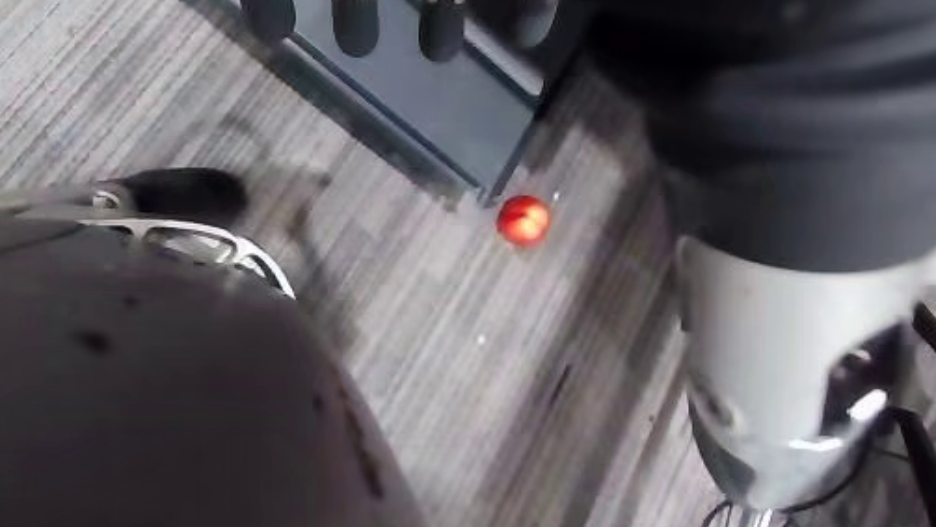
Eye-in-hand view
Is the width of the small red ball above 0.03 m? yes
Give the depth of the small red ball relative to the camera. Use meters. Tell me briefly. 0.516 m.
